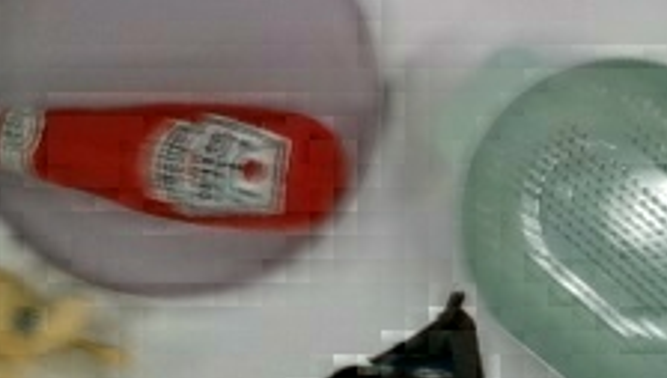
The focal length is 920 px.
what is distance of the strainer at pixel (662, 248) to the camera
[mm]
515 millimeters.
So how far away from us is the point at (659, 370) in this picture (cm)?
50.8 centimeters.
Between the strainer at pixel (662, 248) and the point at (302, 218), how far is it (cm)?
20.8 centimeters.
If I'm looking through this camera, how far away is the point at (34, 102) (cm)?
56.5 centimeters.
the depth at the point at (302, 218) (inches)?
19.6 inches.
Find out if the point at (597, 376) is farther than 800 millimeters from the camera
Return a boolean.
False
